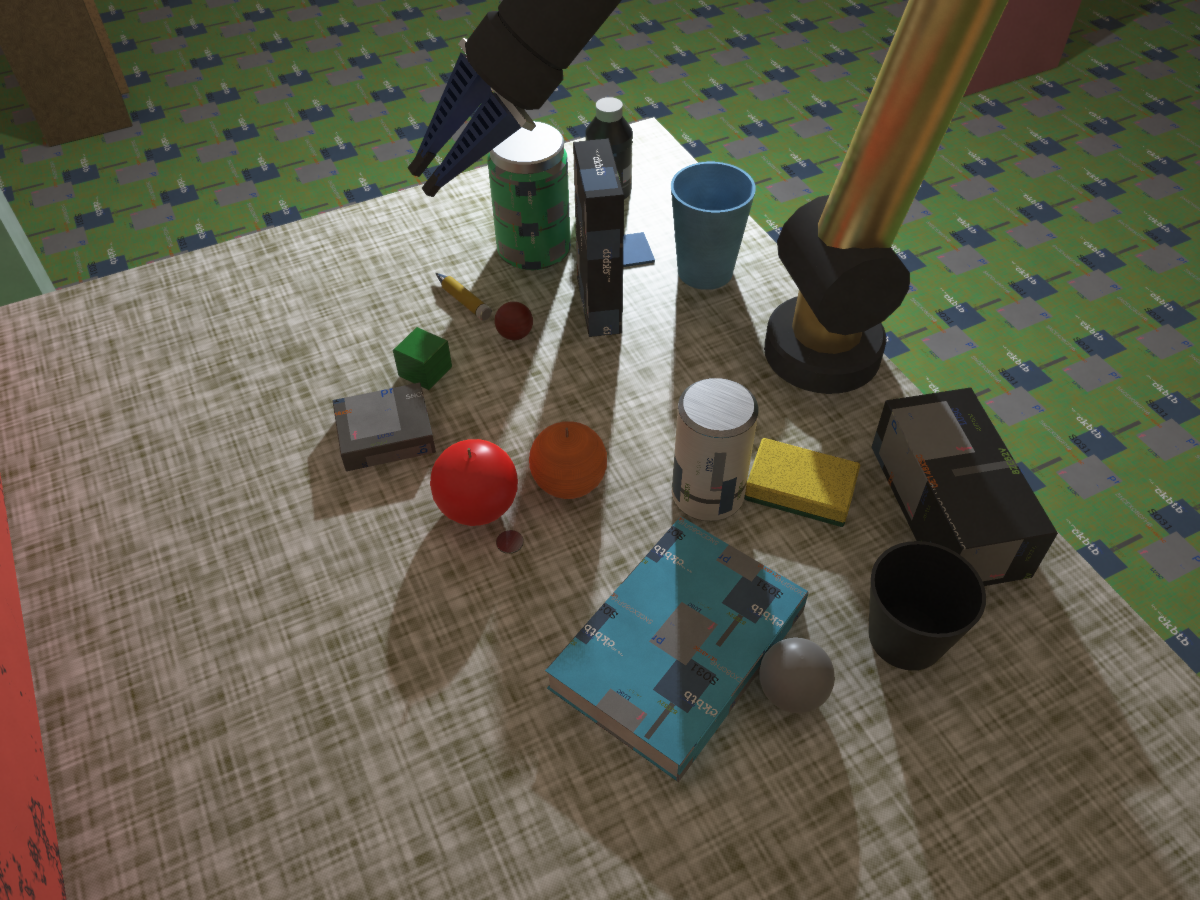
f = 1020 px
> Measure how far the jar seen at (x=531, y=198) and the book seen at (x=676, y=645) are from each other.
About 50.4 centimetres
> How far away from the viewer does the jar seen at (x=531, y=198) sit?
About 105.2 centimetres
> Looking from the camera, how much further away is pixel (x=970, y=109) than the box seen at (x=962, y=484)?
About 173.9 centimetres
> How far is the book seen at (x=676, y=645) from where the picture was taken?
About 79.5 centimetres
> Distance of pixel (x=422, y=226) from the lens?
About 118.5 centimetres
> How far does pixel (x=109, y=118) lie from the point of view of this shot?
About 252.3 centimetres
